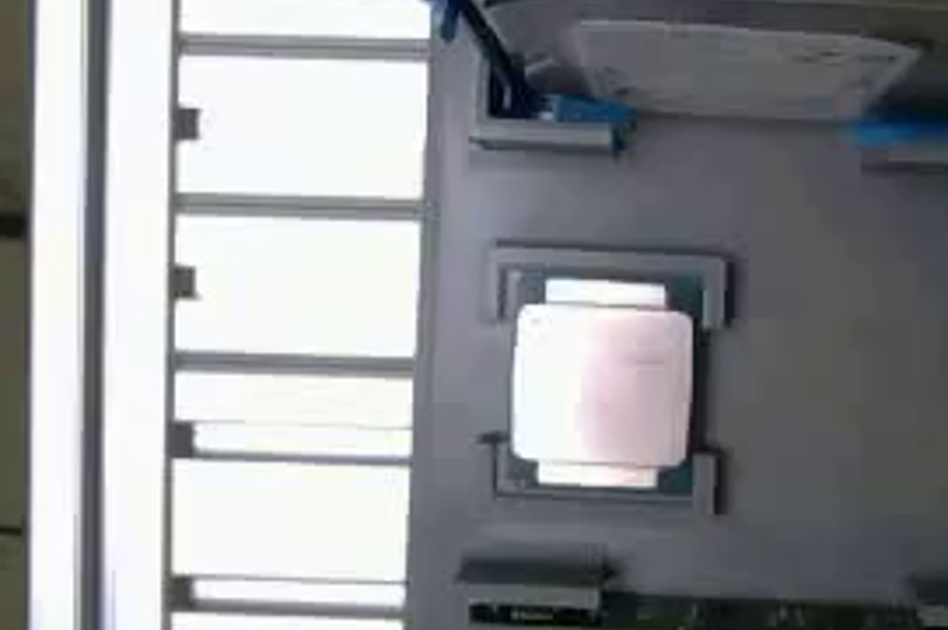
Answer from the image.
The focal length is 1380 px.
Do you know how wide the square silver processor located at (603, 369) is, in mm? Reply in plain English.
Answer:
Side to side, the width of the square silver processor located at (603, 369) is about 42 millimetres.
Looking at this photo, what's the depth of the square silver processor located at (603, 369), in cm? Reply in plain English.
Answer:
The square silver processor located at (603, 369) has a depth from the camera of 32.7 centimetres.
